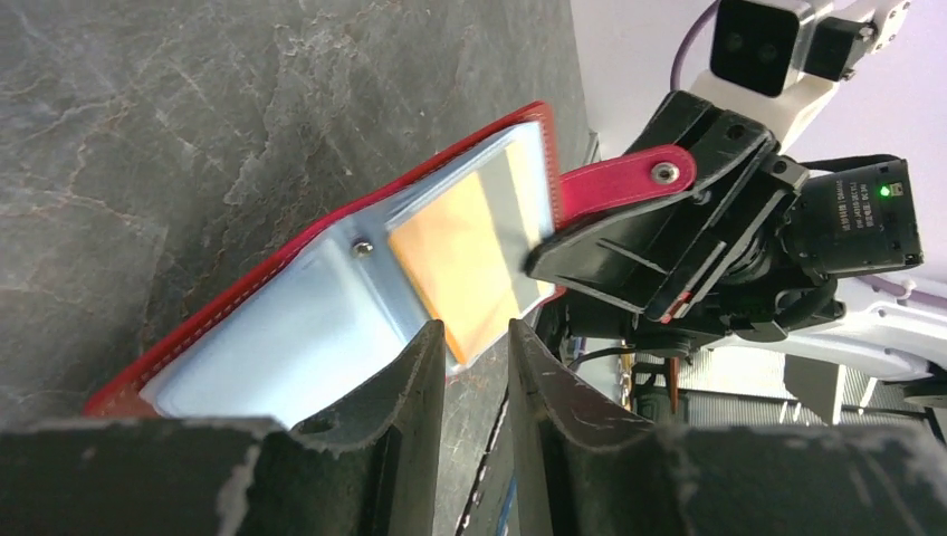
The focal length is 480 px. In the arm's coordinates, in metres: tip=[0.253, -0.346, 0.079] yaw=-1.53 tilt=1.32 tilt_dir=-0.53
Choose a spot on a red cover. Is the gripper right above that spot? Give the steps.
Red cover: at (617, 181)
Spot straight below the gripper: (387, 327)
Offset right in the image ≈ 0.060 m
Offset up in the image ≈ 0.056 m
Image right, in the arm's axes = (cos(yaw), sin(yaw)) = (cos(-1.53), sin(-1.53)) = (0.041, -0.999)
Image up, in the arm's axes = (-sin(yaw), cos(yaw)) = (0.999, 0.041)
Move = offset right × image right + offset up × image up = 0.060 × (0.041, -0.999) + 0.056 × (0.999, 0.041) = (0.058, -0.058) m
Target = tip + move = (0.253, -0.346) + (0.058, -0.058) = (0.311, -0.404) m
Distance to move = √(0.058² + (-0.058)²) = 0.082 m
Lined up (within 0.02 m)? 0.082 ≥ 0.02, so no
